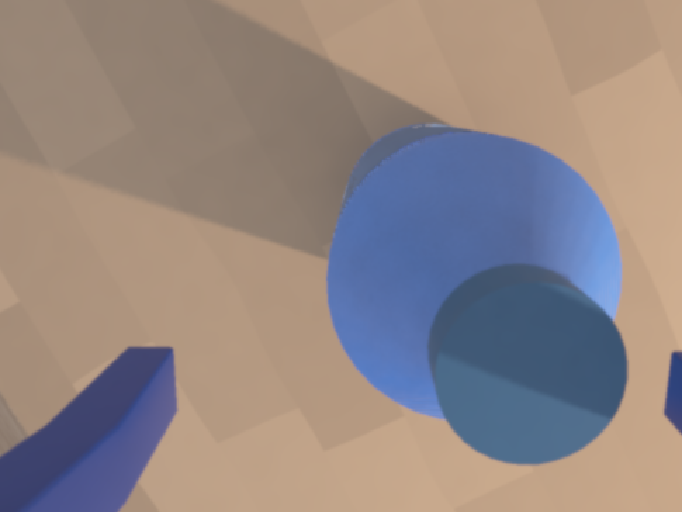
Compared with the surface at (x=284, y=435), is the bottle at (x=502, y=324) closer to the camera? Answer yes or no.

yes

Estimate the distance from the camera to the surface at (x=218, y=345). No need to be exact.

31 cm

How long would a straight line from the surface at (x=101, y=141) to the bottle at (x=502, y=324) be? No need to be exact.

23 cm

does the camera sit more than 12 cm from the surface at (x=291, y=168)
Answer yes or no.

yes

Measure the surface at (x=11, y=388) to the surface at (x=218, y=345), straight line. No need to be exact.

9 cm

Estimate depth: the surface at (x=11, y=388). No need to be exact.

32 cm

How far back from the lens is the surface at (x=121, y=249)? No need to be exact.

31 cm

